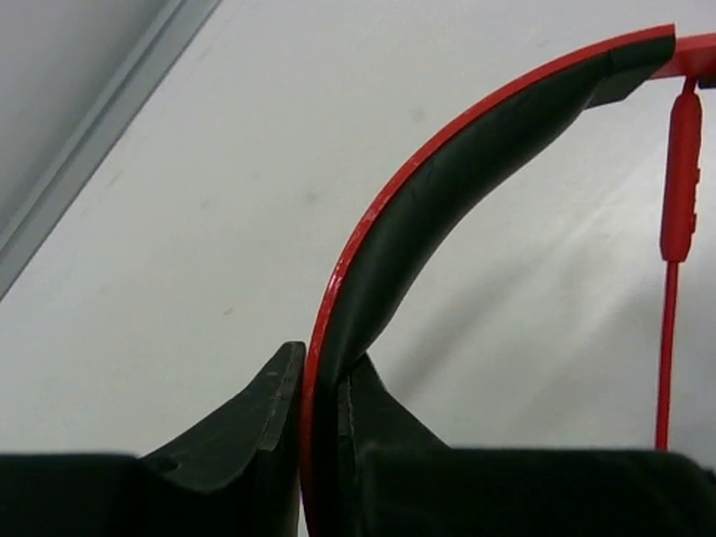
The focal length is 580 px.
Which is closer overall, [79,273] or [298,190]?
[298,190]

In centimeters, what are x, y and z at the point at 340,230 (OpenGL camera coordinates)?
(-1.2, 2.5, -38.8)

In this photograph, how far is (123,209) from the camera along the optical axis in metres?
0.443

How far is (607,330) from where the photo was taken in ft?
1.089

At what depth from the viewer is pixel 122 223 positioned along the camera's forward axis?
0.442 m

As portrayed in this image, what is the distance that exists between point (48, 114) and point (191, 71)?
140 millimetres

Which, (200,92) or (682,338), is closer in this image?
(682,338)

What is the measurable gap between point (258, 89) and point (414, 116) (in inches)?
4.66

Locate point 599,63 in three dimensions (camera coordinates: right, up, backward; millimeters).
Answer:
(49, 42, -120)

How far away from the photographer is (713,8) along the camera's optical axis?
1.107ft

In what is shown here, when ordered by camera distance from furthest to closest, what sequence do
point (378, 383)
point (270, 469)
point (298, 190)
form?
1. point (298, 190)
2. point (378, 383)
3. point (270, 469)

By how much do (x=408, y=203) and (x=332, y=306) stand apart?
0.024 metres

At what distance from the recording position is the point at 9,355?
0.460m

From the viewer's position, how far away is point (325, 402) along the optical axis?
0.371ft

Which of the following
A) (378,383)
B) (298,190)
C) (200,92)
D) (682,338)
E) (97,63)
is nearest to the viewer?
(378,383)

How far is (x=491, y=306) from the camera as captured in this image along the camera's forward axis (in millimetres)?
353

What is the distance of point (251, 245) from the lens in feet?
1.335

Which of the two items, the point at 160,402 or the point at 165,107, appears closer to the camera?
the point at 160,402

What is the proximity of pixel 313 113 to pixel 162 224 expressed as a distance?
0.140 meters

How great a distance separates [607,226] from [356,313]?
27.1cm

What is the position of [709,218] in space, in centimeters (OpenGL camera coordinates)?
(19.5, 2.7, -32.4)

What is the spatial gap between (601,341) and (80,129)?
17.23 inches

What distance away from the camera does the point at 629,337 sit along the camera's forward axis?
1.076ft
